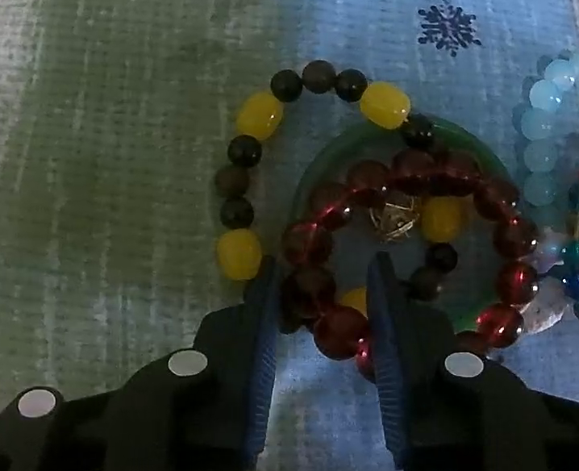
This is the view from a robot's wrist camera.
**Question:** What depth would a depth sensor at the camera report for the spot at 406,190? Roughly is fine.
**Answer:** The camera is separated from the spot at 406,190 by 0.14 m.

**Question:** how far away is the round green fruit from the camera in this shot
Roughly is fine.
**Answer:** I don't see a round green fruit.

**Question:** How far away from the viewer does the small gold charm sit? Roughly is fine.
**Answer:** Measured from the camera, the small gold charm is 0.14 m away.

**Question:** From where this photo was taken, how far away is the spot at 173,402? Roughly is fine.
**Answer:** The scene depth at the spot at 173,402 is 0.07 m.

